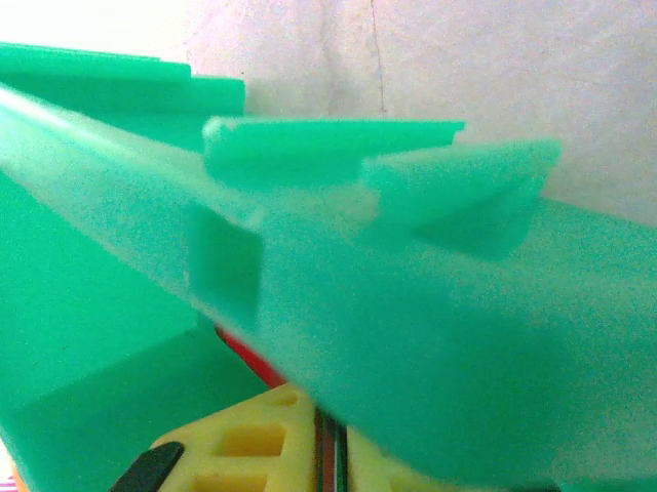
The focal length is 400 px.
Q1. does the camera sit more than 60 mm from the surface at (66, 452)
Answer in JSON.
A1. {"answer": true}

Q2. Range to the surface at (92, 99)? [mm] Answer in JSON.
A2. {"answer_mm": 93}

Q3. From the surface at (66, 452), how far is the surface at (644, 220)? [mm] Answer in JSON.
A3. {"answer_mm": 162}

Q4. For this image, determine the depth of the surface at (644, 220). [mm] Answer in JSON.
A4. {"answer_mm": 73}

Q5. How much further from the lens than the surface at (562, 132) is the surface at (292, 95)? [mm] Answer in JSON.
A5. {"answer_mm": 40}

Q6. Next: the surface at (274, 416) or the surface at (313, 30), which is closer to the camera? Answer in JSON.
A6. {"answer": "surface at (274, 416)"}

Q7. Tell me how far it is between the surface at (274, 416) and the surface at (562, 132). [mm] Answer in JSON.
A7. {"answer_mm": 76}

